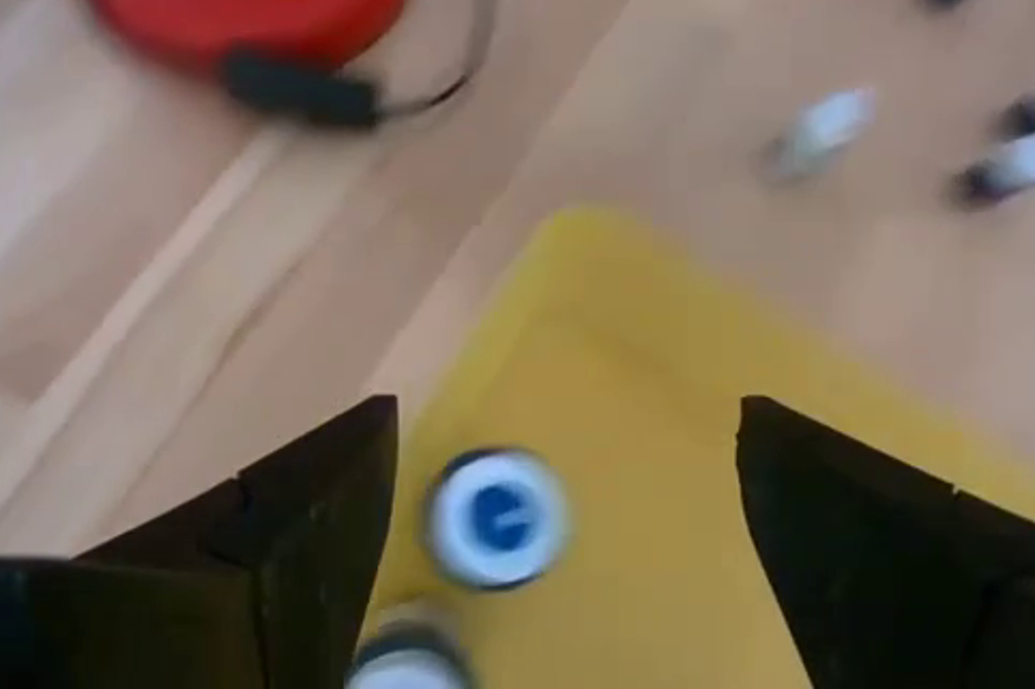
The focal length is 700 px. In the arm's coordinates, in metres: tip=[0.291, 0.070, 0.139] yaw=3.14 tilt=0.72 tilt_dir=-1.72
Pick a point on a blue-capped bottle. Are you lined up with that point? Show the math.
Blue-capped bottle: pixel (497, 518)
Going straight down, the gripper lands at: (507, 471)
Error right in the image ~ -0.002 m
Error up in the image ~ -0.010 m
Image right, in the arm's axes = (cos(yaw), sin(yaw)) = (cos(3.14), sin(3.14)) = (-1.000, 0.002)
Image up, in the arm's axes = (-sin(yaw), cos(yaw)) = (-0.002, -1.000)
Move = error right * image right + error up * image up = -0.002 * (-1.000, 0.002) + (-0.010) * (-0.002, -1.000) = (0.002, 0.010) m
Target = tip + move = (0.291, 0.070) + (0.002, 0.010) = (0.293, 0.080) m
Length of the move = sqrt(0.002**2 + 0.010**2) = 0.010 m
Lined up (within 0.02 m)? 0.010 < 0.02, so yes
